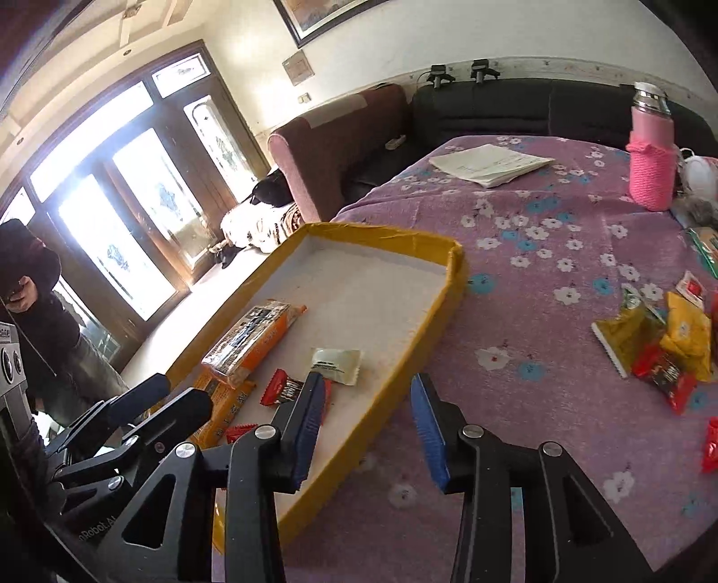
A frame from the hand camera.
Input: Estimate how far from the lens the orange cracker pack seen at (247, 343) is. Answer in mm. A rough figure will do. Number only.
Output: 249
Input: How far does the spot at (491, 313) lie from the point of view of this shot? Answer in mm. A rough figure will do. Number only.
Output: 224
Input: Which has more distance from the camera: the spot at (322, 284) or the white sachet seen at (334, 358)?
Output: spot at (322, 284)
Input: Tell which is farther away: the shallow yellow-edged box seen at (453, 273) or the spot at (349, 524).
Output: shallow yellow-edged box seen at (453, 273)
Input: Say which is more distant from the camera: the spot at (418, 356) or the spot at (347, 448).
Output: spot at (418, 356)
